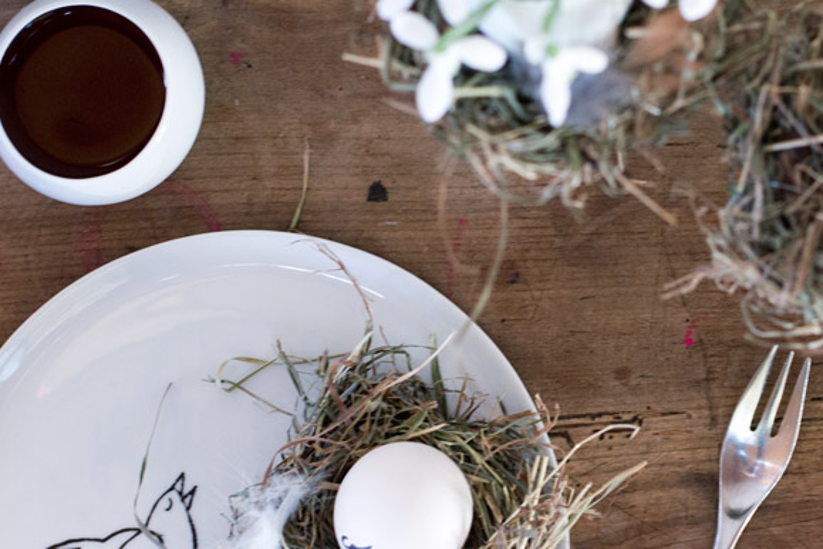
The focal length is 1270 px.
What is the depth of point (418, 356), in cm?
45.2
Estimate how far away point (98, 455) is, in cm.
46.2
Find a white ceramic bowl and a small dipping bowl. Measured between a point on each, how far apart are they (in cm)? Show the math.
White ceramic bowl: at (172, 113), depth ≈ 42.1 cm
Small dipping bowl: at (93, 98), depth ≈ 44.1 cm
Difference in the image plane ≈ 3.4 cm
Depth difference = 44.1 - 42.1 = 2.0 cm
Total distance = √(difference in the image plane² + depth difference²) = √(3.4² + 2.0²) = 3.9 cm
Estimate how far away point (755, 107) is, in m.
0.357
